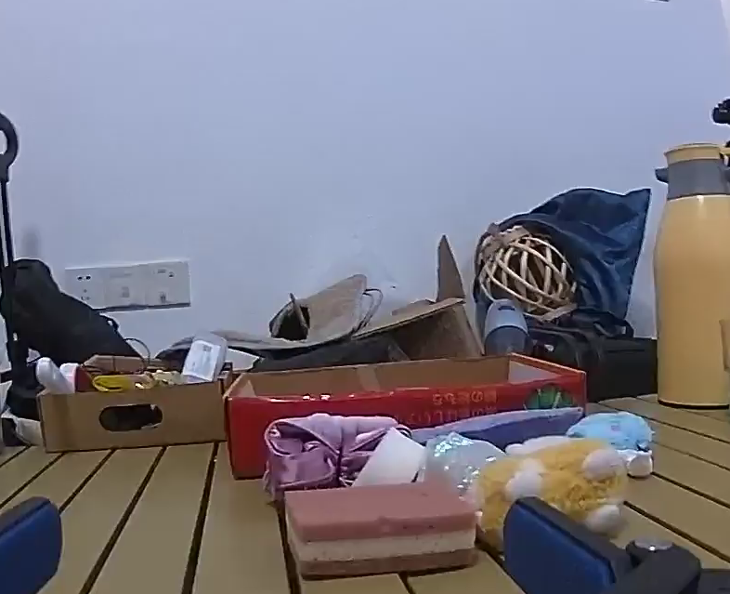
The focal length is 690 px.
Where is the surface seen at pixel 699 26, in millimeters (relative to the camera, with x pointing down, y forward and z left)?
(-697, 1547, -877)

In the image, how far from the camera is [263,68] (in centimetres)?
136.5

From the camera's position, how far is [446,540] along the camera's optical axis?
35.8 centimetres

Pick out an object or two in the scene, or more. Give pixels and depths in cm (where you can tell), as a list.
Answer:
- brown cardboard tray (131, 415): 73.1 cm
- purple cloth (321, 453): 48.6 cm
- blue plush toy (614, 434)
- slatted wooden table (140, 550): 40.9 cm
- yellow plush paw (554, 481)
- red cardboard box (410, 406): 58.9 cm

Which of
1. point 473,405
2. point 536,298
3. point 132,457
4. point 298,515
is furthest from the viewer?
point 536,298

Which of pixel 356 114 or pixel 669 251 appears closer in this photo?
pixel 669 251

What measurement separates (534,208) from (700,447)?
0.834m

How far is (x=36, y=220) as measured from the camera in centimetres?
128.6

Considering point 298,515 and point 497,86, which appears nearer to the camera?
point 298,515

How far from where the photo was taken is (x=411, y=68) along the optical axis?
141.6cm

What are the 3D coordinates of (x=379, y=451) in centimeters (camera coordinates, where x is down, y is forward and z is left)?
(9.9, 44.3, -1.0)

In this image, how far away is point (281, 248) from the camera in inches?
53.79

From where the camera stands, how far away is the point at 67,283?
1.294m

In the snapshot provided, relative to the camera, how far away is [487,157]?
143.6cm

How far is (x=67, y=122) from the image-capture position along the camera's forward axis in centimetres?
129.6

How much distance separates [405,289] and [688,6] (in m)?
1.071

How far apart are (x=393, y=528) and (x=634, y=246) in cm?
107.4

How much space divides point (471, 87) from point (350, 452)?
111.1 cm
